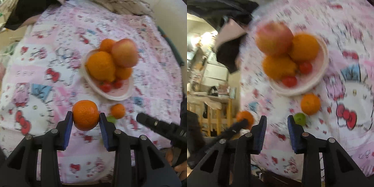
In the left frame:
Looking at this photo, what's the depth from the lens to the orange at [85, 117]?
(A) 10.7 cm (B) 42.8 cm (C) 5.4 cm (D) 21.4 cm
A
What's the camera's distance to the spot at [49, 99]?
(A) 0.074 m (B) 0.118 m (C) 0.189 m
C
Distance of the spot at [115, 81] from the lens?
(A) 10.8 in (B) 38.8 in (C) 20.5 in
A
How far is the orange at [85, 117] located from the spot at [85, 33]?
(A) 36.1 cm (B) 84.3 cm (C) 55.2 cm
A
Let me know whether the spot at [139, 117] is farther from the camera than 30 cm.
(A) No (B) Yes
A
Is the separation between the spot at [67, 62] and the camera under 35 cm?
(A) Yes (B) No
A
